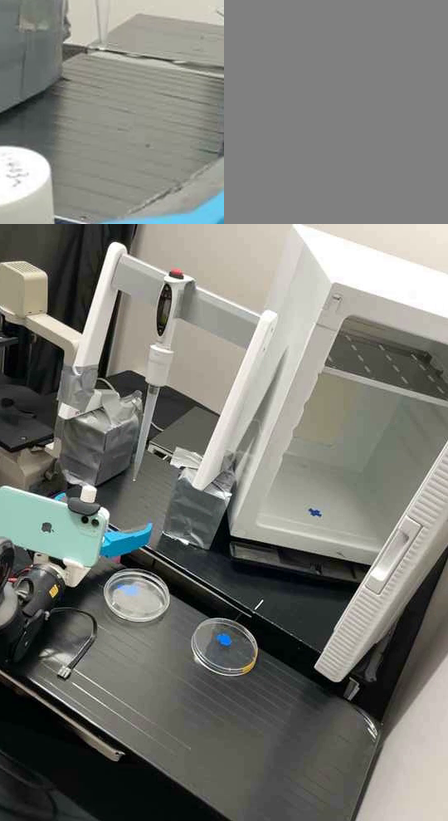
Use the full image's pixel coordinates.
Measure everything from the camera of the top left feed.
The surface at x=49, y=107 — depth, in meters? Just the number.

0.351

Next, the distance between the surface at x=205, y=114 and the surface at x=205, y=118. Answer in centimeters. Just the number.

0.8

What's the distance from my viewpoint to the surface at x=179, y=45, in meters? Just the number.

0.584

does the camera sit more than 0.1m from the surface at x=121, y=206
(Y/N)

Y

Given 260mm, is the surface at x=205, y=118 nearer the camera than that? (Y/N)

N

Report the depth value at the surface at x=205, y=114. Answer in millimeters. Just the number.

359

